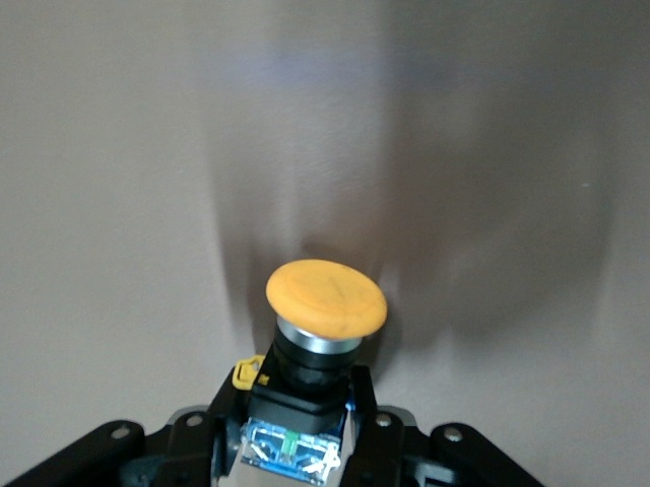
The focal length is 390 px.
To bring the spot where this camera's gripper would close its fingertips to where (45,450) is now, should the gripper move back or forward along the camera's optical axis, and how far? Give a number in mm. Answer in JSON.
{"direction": "forward", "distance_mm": 51}

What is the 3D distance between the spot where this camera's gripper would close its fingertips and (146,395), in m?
0.080

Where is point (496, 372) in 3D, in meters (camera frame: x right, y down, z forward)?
(0.064, 0.048, 0.148)

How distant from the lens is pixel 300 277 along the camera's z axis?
122mm

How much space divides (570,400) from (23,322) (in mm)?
241

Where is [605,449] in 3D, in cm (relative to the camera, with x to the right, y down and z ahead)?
(10.6, 7.8, 14.9)

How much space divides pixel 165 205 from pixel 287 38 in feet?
0.250

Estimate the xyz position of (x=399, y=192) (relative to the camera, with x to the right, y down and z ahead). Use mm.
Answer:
(24, -18, 133)

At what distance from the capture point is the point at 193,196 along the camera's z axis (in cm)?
14.7

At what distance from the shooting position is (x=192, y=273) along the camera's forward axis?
0.522 feet

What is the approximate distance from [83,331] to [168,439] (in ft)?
0.316

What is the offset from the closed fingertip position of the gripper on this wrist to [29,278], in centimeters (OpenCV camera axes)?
(-12.4, -4.5, 1.3)

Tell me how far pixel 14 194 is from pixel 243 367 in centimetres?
12.2

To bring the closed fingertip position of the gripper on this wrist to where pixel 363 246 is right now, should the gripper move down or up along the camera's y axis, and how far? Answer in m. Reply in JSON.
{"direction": "up", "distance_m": 0.059}

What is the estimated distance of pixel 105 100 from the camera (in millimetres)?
142

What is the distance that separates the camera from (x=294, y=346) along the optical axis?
12.1cm

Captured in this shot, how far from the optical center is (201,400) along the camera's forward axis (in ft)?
0.595

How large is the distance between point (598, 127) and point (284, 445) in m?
0.140

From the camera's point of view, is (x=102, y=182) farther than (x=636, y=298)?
Yes

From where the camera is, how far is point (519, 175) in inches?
4.88

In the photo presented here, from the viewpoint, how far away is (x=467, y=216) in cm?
13.1

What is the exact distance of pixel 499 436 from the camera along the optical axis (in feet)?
0.517

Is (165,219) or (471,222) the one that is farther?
(165,219)

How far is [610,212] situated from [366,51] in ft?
0.300

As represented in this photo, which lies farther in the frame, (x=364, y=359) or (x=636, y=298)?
(x=364, y=359)
